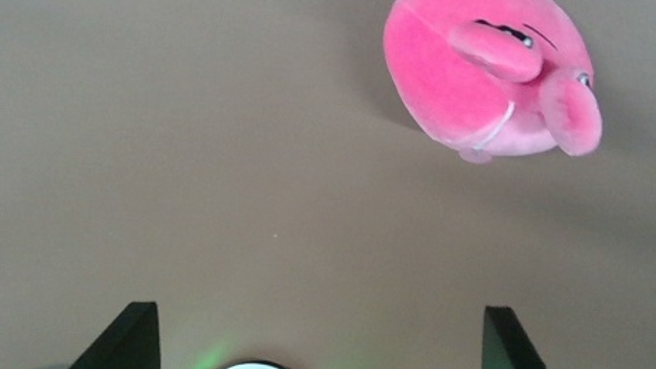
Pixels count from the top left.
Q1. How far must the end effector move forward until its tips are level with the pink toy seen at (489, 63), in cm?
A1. 20.7

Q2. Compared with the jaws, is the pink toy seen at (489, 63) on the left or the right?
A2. right

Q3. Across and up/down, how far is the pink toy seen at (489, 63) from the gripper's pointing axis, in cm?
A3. 9.7 right; 9.0 up

